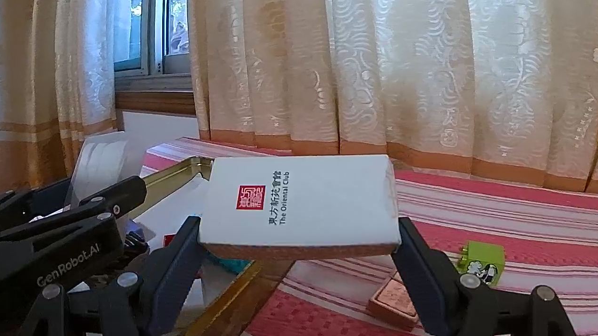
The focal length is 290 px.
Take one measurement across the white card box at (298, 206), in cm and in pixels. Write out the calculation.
True size ~ 4.2 cm
Edges: (298, 156), (299, 259)
Size in pixels = sqrt((299 - 298)**2 + (259 - 156)**2) = 103 px
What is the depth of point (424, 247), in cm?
8.7
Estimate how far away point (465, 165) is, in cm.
43.7
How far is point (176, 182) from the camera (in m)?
0.367
